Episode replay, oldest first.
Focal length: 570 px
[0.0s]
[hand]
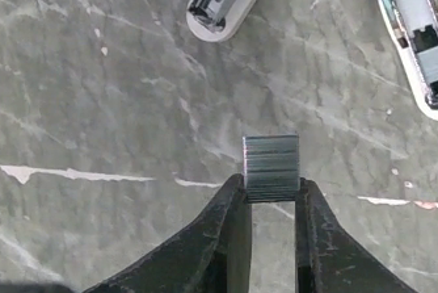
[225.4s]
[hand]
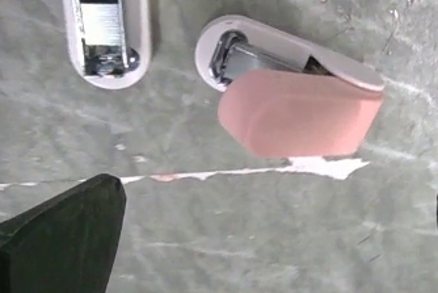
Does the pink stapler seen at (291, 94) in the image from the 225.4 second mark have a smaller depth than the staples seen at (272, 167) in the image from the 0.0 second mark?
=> No
